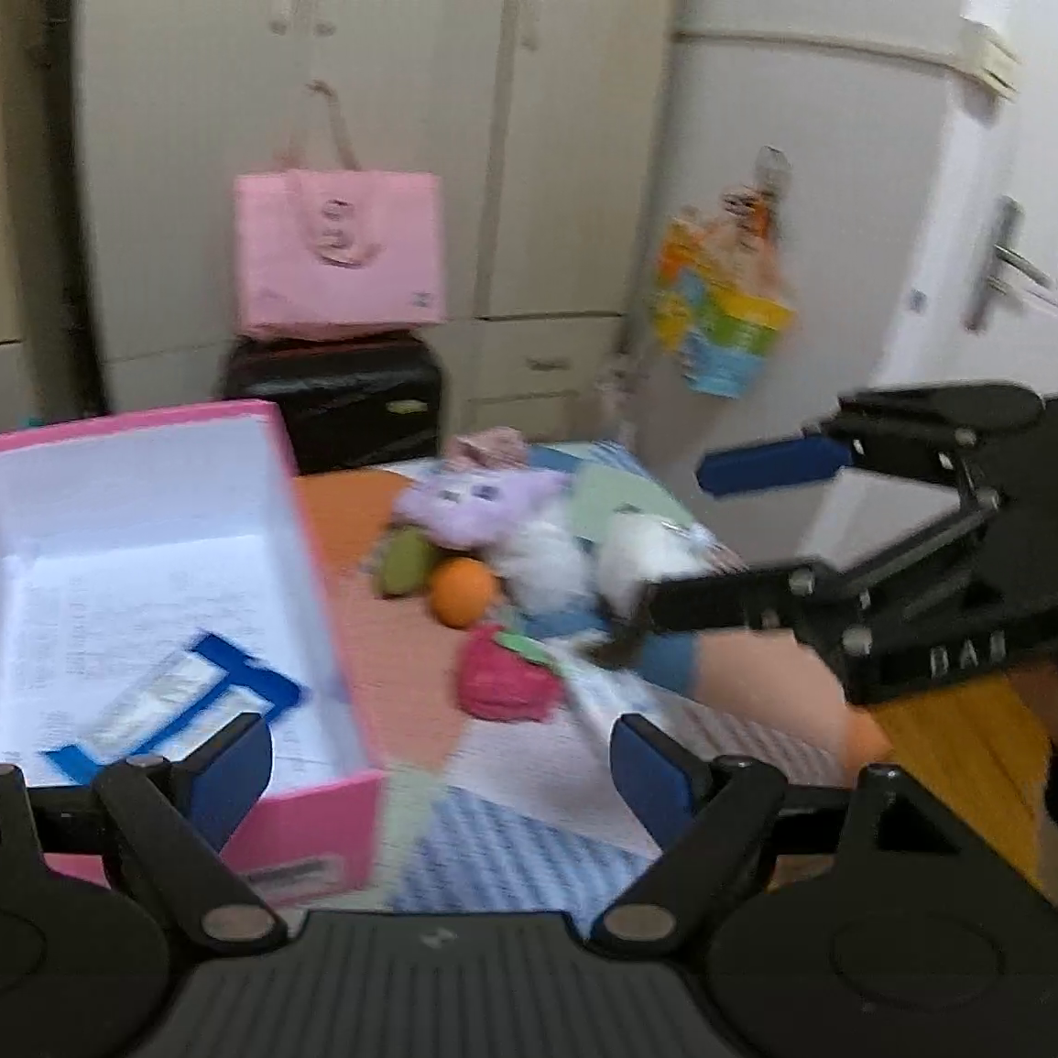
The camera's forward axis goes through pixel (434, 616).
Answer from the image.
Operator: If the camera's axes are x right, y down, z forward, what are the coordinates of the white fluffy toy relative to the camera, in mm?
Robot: 79, -5, 437
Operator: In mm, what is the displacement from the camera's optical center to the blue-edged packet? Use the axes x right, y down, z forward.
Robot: -134, 66, 358
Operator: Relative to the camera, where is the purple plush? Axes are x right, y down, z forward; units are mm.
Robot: 31, -39, 425
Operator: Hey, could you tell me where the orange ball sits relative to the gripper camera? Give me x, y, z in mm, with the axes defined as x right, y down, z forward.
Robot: 17, 15, 424
